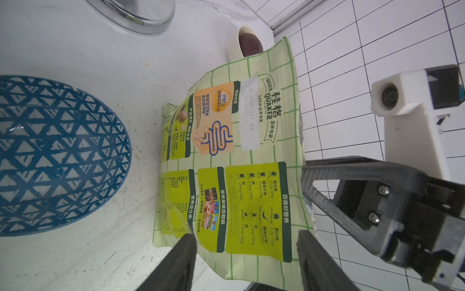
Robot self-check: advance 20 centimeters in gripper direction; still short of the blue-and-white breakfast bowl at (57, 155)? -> No
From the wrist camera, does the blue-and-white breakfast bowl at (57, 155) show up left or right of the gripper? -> Looks like left.
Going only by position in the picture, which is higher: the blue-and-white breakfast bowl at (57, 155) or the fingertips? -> In the picture, the blue-and-white breakfast bowl at (57, 155) appears higher than the fingertips.
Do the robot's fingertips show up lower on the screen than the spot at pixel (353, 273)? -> No.
